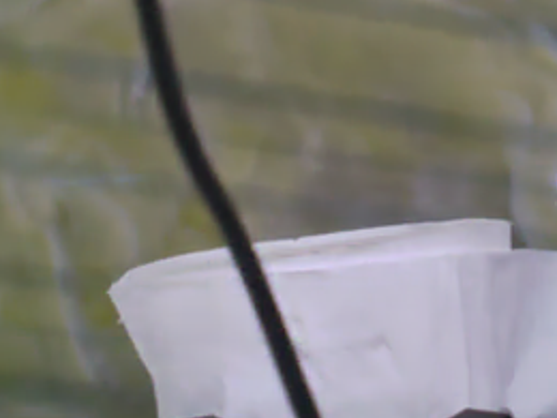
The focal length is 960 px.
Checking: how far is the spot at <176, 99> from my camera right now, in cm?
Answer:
36.3 centimeters
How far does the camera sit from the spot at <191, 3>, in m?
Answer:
0.362 meters
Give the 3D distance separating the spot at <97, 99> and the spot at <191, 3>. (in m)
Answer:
0.050 meters
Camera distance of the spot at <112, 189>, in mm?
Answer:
363 millimeters
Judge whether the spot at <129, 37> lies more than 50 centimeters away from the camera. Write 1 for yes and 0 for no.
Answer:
0
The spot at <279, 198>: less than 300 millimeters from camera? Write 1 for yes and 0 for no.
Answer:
0
